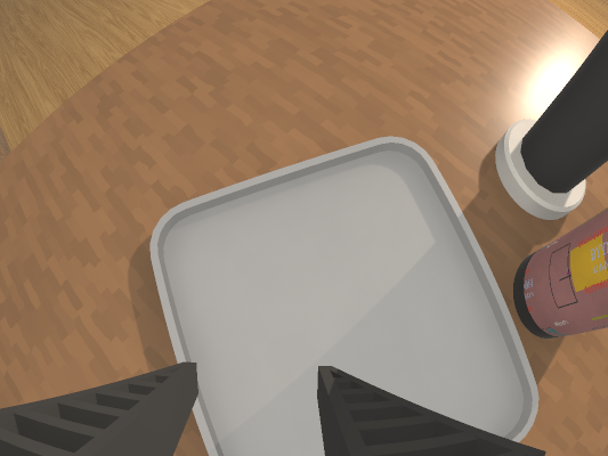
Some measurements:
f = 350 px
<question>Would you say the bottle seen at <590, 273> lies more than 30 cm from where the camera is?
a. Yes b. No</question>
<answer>b</answer>
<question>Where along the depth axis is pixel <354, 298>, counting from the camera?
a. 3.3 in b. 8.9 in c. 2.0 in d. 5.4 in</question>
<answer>b</answer>
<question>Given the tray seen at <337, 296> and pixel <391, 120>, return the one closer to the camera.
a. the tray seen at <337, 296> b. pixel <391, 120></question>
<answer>a</answer>
